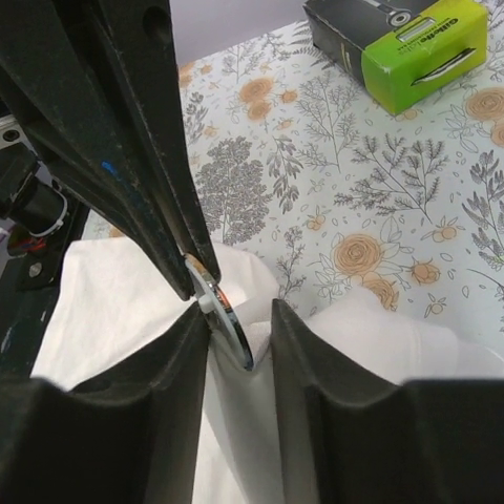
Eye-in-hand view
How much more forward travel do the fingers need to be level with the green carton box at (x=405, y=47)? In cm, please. 29.6 centimeters or so.
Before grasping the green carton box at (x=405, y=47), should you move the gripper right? Yes
